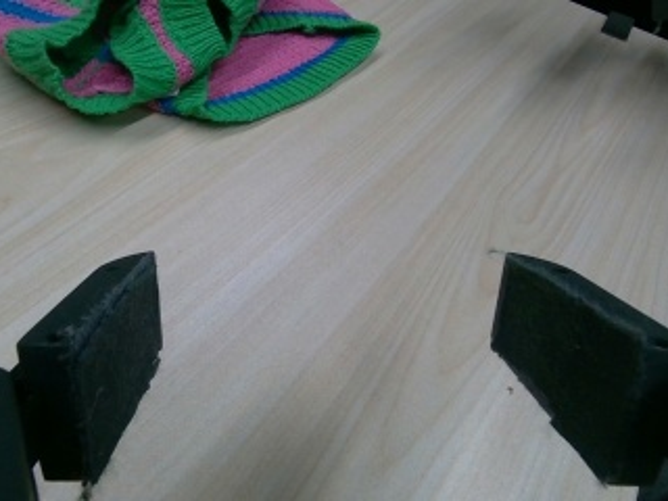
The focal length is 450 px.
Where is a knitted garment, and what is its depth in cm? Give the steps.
Location: (218, 53)
Edges: (7, 61), (360, 61)
Apparent size = 360 − 7 = 353 px
True size ≈ 18.4 cm
Depth = focal length × true size ÷ apparent size = 450 × 18.4 ÷ 353 = 23.5 cm
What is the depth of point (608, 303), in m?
0.072
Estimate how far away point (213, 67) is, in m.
0.246
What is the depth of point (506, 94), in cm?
28.1
